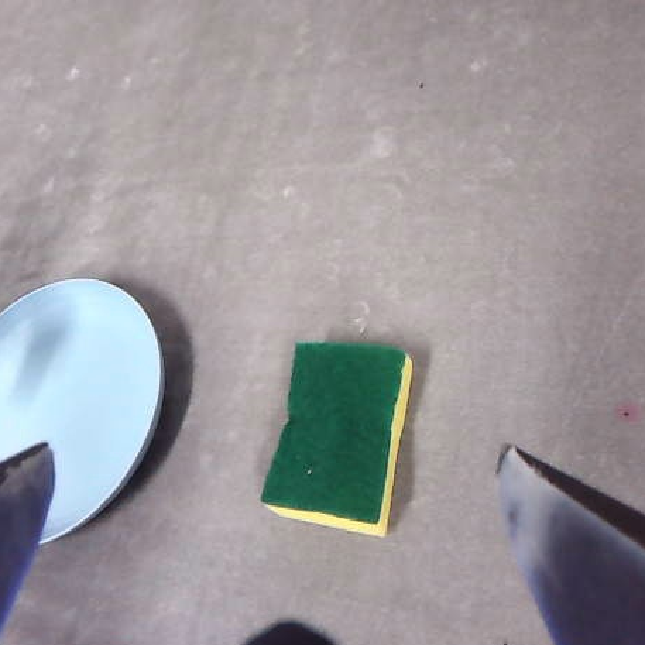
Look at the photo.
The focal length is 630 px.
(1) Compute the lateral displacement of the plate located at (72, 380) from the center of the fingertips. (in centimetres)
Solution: 15.5 cm left
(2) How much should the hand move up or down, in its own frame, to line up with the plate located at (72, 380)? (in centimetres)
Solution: 13.2 cm down
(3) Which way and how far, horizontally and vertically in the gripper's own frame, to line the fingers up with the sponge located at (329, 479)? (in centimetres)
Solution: 2.8 cm right, 12.5 cm down
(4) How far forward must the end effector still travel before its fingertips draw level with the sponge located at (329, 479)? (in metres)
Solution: approx. 0.179 m
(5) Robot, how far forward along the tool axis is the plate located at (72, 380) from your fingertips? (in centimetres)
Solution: approx. 32.2 cm
